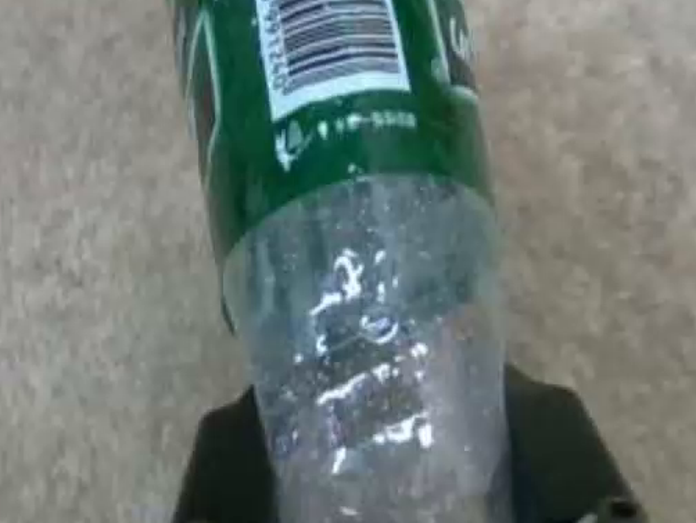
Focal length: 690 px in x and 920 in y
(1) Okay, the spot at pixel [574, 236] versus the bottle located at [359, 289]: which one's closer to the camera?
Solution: the bottle located at [359, 289]
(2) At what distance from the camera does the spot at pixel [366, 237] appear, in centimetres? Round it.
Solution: around 10 cm
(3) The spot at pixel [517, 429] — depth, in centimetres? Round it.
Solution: around 10 cm
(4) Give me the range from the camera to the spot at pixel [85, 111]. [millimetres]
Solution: around 184 mm
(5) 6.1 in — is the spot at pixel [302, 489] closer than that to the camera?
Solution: yes
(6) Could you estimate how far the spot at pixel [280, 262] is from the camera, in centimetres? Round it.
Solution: around 10 cm
